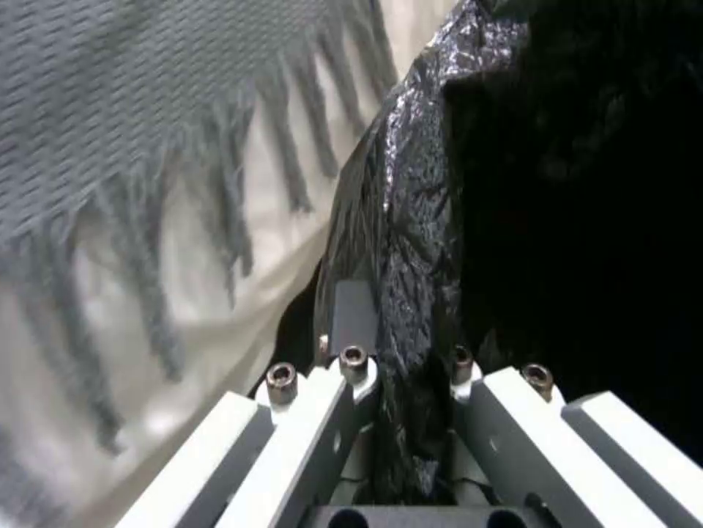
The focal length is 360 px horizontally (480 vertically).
Operator: Along the viewing direction, how far away is point (x=197, y=204), in centimeters?
Robot: Close to 24.7 centimetres.
Operator: Tell me how far into the scene point (x=267, y=243) sits, measured from the camera. (Unit: centimeters)
Robot: Looks like 28.7 centimetres.
Operator: Estimate the extra distance from the camera to point (x=326, y=59) compared with point (x=507, y=59). (Unit: centimeters)
Robot: About 22.2 centimetres.
Operator: Are the camera and point (x=384, y=221) less than 20 centimetres apart?
Robot: yes
Operator: Using depth, how far is point (x=507, y=59) from point (x=460, y=144), in centimeters?
Robot: About 2.7 centimetres, straight-line.
Operator: Which lies at the greater depth: point (x=399, y=364) or point (x=460, y=144)?
Robot: Point (x=460, y=144), it's more distant.
Operator: Between point (x=326, y=59) and point (x=197, y=204), how far is it, in centimeters?
Robot: Around 17.8 centimetres, point to point.
Operator: I want to know how far point (x=384, y=221) is from point (x=267, y=243). (Unit: centimeters)
Robot: Close to 19.6 centimetres.
